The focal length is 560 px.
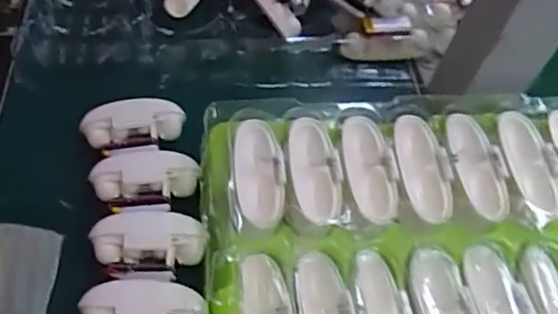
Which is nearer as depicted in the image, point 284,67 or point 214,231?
point 214,231

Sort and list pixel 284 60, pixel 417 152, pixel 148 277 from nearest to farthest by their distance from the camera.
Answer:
1. pixel 148 277
2. pixel 417 152
3. pixel 284 60

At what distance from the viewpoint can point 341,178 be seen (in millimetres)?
314

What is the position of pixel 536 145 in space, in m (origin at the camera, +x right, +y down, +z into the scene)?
(0.149, -0.007, 0.349)

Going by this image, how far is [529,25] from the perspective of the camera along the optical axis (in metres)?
0.32

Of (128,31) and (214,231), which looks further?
(128,31)

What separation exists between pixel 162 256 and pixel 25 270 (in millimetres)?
83

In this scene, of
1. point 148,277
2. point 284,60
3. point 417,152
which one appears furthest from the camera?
point 284,60

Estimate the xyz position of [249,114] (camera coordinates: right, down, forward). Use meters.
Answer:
(-0.018, -0.025, 0.328)

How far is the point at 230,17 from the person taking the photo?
40.9cm

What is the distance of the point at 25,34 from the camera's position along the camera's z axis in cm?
37.8

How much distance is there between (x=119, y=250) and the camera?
11.90 inches

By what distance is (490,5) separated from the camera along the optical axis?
325mm

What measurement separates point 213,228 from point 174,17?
0.19 m

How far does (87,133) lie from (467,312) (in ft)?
0.79

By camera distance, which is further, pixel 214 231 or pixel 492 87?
pixel 492 87

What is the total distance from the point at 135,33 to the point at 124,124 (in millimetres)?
87

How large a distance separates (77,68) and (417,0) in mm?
266

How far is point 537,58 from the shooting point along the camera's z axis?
13.31 inches

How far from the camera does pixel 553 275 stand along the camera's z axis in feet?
1.08

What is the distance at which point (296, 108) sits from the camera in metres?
0.33

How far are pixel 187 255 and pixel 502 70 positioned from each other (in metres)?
0.21

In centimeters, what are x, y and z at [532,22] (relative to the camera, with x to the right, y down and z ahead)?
(13.4, -7.3, 31.5)
